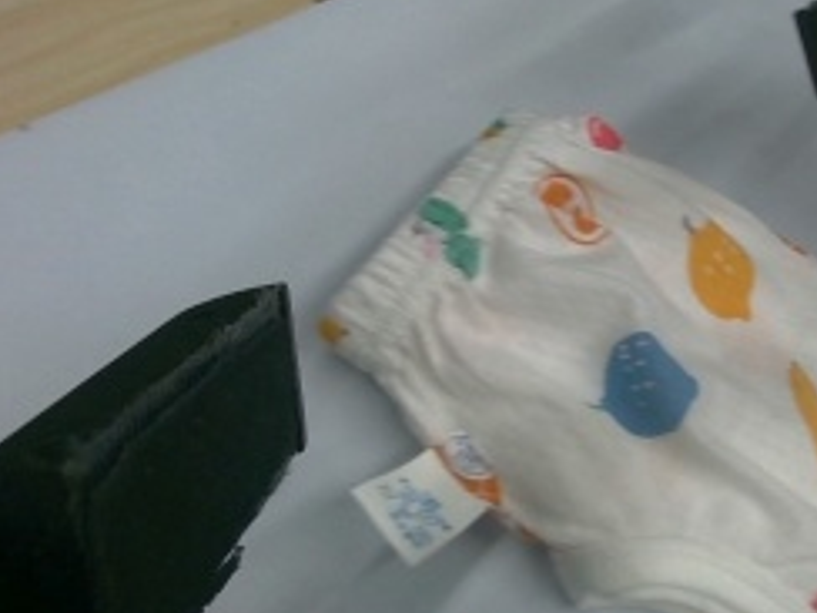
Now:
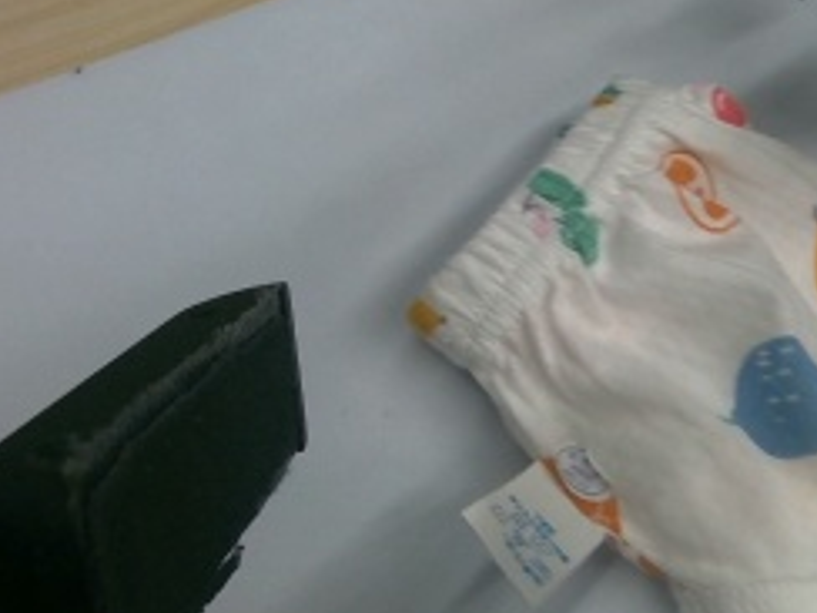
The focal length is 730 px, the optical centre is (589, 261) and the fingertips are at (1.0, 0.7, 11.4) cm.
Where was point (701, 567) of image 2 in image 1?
[568, 531]
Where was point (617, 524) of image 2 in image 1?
[498, 498]
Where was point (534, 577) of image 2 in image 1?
[414, 542]
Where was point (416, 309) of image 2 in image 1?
[324, 324]
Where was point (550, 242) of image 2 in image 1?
[435, 261]
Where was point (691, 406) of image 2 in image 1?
[559, 396]
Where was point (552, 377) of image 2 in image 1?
[440, 376]
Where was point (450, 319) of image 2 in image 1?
[351, 331]
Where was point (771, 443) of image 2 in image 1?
[636, 424]
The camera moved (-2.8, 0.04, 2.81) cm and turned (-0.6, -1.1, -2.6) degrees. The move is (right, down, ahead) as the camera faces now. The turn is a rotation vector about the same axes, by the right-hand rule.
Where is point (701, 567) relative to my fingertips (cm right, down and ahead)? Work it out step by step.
Match in image 1: (568, 531)
Lens distortion: small
With the camera's turn undone = (568, 531) rotated by (0.6, 1.1, 2.6) degrees = (570, 521)
Parallax in x = 570 - 701 = -131 px
Pixels from centre = 570 - 589 = -19 px
Depth = (focal length * move right - pixels from centre * move ahead) / parallax = (730 * (-2.8) - (-19) * 2.81) / (-131) = (-2044 - (-53.39)) / (-131) = -1990.61 / (-131) = 15.2 cm
Right of the camera = (x - centre x) * depth / focal length = (701 - 589) * 15.2 / 730 = 2.3 cm
Down from the camera = (y - centre y) * depth / focal length = (567 - 261) * 15.2 / 730 = 6.4 cm
From the fingertips = (right, down, depth) - fingertips = (2.3, 6.4, 15.2) - (1.0, 0.7, 11.4) = (1.3, 5.7, 3.8) cm
Between the fingers? no
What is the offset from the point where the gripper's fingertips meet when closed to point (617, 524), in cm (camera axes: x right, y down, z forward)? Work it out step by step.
Match in image 1: (498, 498)
Lens distortion: small
With the camera's turn undone = (498, 498) rotated by (0.6, 1.1, 2.6) degrees = (502, 485)
Parallax in x = 502 - 617 = -115 px
Pixels from centre = 502 - 589 = -87 px
Depth = (focal length * move right - pixels from centre * move ahead) / parallax = (730 * (-2.8) - (-87) * 2.81) / (-115) = (-2044 - (-244.47)) / (-115) = -1799.53 / (-115) = 15.6 cm
Right of the camera = (x - centre x) * depth / focal length = (617 - 589) * 15.6 / 730 = 0.6 cm
Down from the camera = (y - centre y) * depth / focal length = (524 - 261) * 15.6 / 730 = 5.6 cm
From the fingertips = (right, down, depth) - fingertips = (0.6, 5.6, 15.6) - (1.0, 0.7, 11.4) = (-0.4, 4.9, 4.2) cm
Between the fingers? no
